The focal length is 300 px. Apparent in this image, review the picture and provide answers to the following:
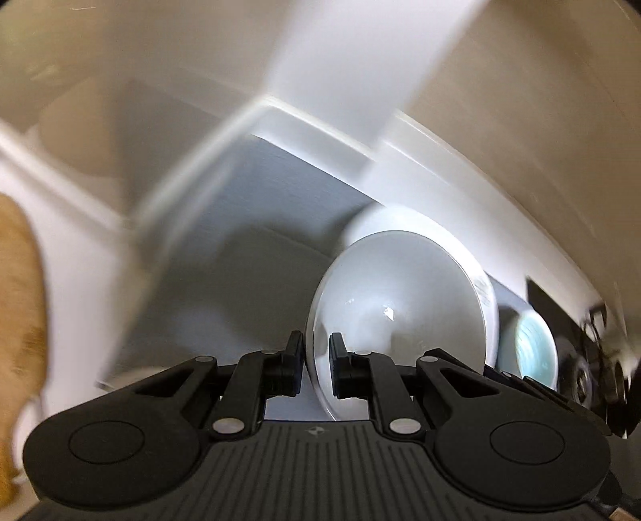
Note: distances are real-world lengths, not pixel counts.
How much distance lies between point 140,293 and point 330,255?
0.18 metres

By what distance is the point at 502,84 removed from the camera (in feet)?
0.98

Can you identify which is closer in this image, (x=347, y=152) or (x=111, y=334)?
(x=111, y=334)

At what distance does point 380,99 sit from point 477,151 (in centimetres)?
23.1

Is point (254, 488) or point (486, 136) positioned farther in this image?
point (486, 136)

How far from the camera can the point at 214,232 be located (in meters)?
0.26

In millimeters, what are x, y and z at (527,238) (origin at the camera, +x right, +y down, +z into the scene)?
(401, -57, 473)

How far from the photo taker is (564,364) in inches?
14.95

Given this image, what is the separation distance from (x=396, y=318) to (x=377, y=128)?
0.22 metres

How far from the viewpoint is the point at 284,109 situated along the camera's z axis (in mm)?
306

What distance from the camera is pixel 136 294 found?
0.22m

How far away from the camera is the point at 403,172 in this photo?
42.1cm

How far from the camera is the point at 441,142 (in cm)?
41.6

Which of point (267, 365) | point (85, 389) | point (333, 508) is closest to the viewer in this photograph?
point (333, 508)

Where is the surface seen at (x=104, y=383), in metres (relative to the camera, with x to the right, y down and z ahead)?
(-0.167, 0.090, 0.177)

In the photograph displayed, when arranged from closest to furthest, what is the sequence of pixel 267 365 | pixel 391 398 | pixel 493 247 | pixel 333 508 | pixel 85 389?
pixel 333 508 < pixel 391 398 < pixel 267 365 < pixel 85 389 < pixel 493 247

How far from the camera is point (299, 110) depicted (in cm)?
31.1

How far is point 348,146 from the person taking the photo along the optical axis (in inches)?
12.82

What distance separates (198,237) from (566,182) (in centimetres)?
55.1

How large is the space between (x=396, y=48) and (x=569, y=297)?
63.0 cm

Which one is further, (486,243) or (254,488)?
(486,243)

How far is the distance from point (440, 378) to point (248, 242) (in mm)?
225

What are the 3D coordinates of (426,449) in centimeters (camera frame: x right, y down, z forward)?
(2.3, 3.9, 5.3)
